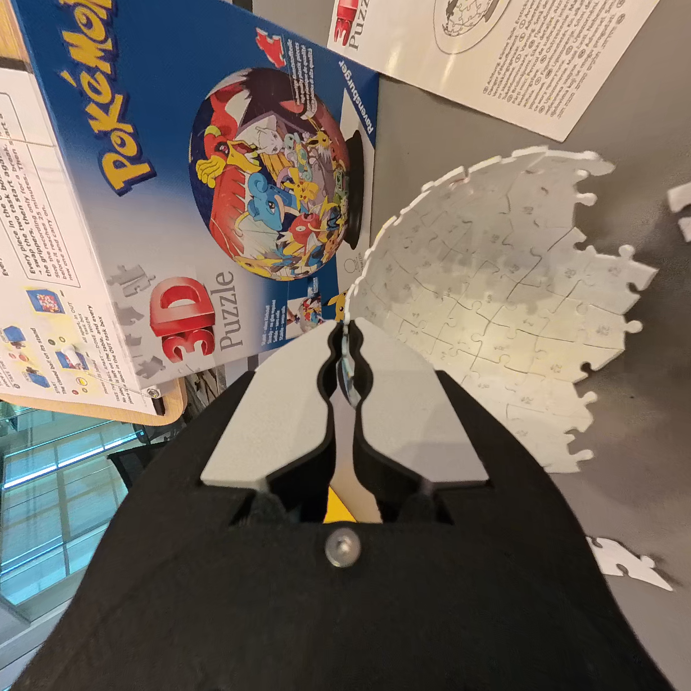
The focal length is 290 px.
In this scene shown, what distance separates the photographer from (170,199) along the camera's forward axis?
6.03 inches

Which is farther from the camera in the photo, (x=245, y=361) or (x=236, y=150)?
(x=245, y=361)

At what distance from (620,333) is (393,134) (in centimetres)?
19.3

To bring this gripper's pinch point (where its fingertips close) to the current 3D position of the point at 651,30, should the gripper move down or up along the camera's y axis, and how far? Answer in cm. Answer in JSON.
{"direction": "up", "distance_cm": 11.7}

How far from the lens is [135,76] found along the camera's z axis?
0.425ft

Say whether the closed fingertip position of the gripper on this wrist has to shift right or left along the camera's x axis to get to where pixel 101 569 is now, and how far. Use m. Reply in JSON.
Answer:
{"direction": "left", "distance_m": 0.042}

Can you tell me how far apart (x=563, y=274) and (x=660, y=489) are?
12.4cm

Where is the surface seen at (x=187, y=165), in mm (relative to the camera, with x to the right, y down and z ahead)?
(-83, -95, 153)

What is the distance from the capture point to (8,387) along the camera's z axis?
0.314 m

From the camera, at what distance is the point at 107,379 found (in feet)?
0.984

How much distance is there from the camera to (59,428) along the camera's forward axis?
483.1 cm

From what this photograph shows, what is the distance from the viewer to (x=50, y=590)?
11.397ft

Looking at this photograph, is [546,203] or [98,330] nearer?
[546,203]

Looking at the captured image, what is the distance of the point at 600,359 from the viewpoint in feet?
0.477

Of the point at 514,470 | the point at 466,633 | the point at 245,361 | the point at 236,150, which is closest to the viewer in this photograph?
the point at 466,633

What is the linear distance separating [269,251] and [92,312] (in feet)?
0.614

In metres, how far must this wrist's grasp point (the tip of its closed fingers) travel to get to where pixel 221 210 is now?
0.105

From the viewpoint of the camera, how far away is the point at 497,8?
5.92 inches

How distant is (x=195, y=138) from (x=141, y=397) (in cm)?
26.5

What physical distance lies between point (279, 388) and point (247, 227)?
0.137m

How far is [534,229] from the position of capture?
14.1cm

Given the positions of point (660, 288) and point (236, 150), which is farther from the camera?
point (236, 150)

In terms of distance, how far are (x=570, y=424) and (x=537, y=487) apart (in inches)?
3.97

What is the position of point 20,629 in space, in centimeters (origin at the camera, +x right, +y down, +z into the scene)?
(-349.3, 305.2, 311.8)

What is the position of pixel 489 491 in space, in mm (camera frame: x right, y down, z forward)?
(30, 31, 61)

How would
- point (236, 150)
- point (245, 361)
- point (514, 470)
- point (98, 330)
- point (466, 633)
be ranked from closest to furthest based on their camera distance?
point (466, 633) < point (514, 470) < point (236, 150) < point (98, 330) < point (245, 361)

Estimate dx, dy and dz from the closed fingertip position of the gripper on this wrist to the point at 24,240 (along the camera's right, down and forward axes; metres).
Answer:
(-0.253, -0.073, 0.086)
